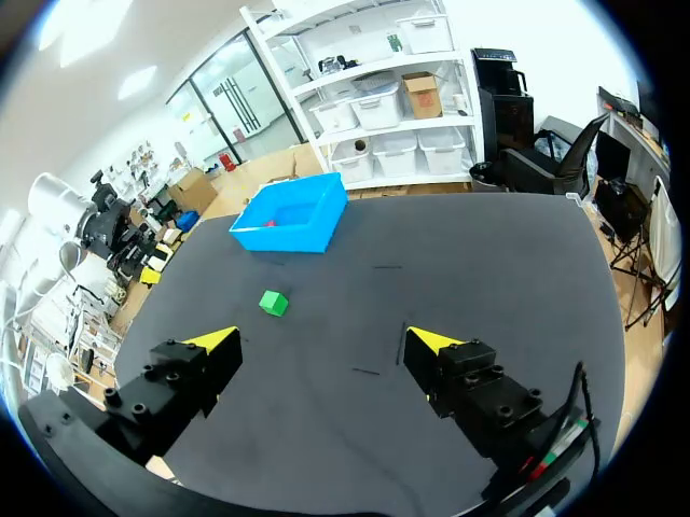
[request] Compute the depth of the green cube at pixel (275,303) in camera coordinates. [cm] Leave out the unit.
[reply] 34.3
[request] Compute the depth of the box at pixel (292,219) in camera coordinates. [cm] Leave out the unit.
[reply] 53.7
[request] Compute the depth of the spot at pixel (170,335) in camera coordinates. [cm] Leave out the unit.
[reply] 42.1
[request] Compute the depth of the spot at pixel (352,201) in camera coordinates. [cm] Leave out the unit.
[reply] 49.1
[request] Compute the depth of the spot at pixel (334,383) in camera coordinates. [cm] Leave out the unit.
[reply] 24.9
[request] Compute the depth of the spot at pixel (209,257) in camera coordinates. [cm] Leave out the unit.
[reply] 57.6
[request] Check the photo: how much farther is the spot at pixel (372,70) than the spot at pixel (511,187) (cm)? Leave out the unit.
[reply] 21.7
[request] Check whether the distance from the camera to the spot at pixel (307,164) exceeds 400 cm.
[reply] no
